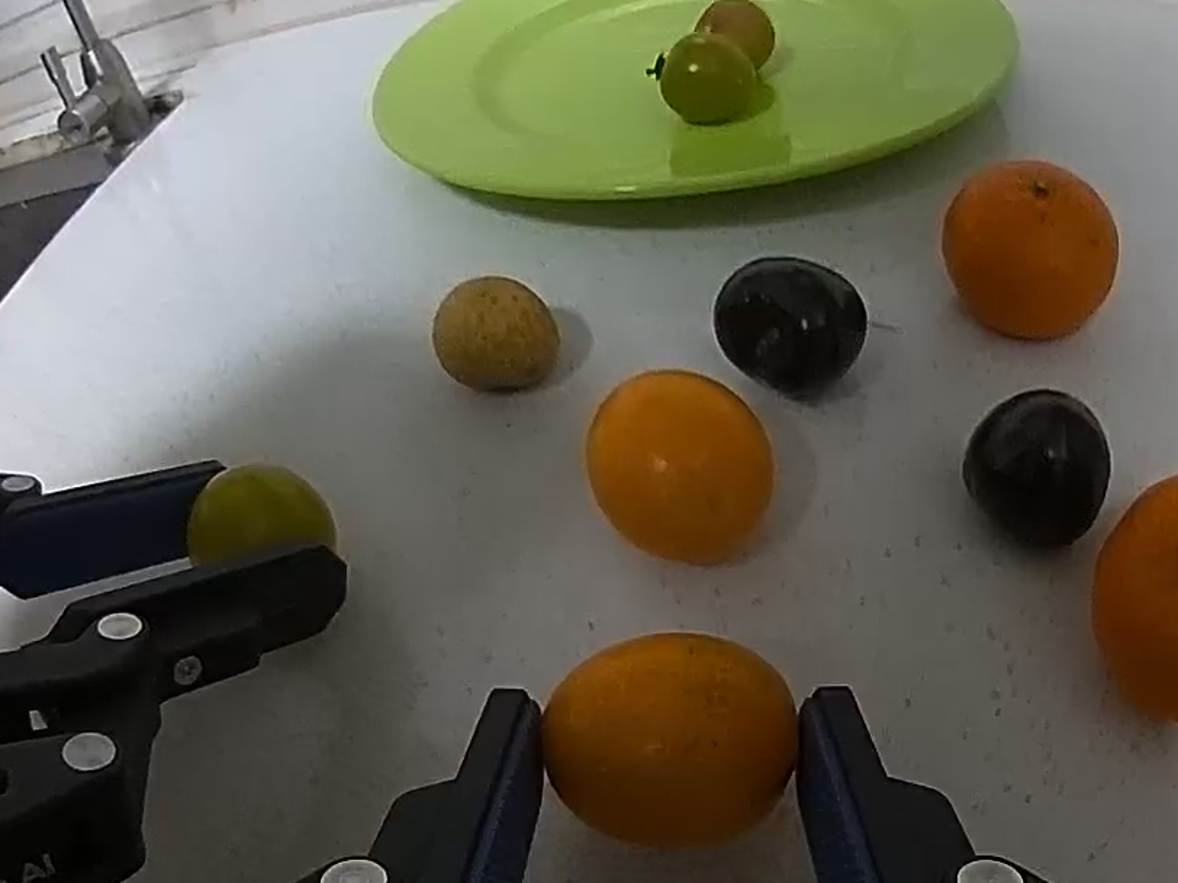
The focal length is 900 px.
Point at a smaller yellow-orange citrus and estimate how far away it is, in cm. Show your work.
Pixel: (679, 466)
Endpoints: (586, 432), (772, 499)
Apparent span = √((772 - 586)² + (499 - 432)²) = 198 px
Physical span ≈ 3.5 cm
Distance from the camera = focal length · physical span / apparent span = 900 · 3.5 / 198 = 15.9 cm
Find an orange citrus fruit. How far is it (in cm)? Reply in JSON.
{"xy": [668, 741], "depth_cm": 10.5}
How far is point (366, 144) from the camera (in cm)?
29.4
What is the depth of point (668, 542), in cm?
15.2
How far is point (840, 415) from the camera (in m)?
0.182
